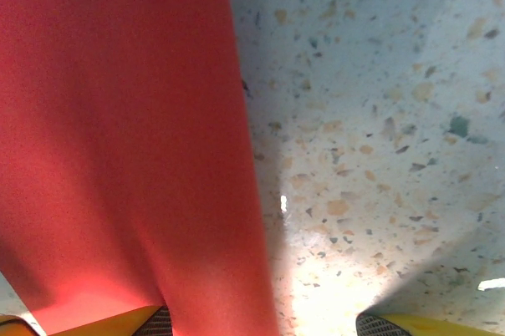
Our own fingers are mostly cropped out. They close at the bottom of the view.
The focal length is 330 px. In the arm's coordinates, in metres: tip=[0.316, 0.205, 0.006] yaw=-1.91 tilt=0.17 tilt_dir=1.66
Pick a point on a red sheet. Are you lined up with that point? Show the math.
Red sheet: at (130, 201)
Spot straight below the gripper: (272, 322)
Gap right in the image ≈ -0.032 m
Gap up in the image ≈ 0.040 m
Image right, in the arm's axes = (cos(yaw), sin(yaw)) = (cos(-1.91), sin(-1.91)) = (-0.333, -0.943)
Image up, in the arm's axes = (-sin(yaw), cos(yaw)) = (0.943, -0.333)
Move = gap right * image right + gap up * image up = -0.032 * (-0.333, -0.943) + 0.040 * (0.943, -0.333) = (0.048, 0.017) m
New position = tip + move = (0.316, 0.205) + (0.048, 0.017) = (0.364, 0.222) m
Length of the move = sqrt(0.048^2 + 0.017^2) = 0.051 m
Lined up (within 0.02 m)? 0.051 >= 0.02, so no
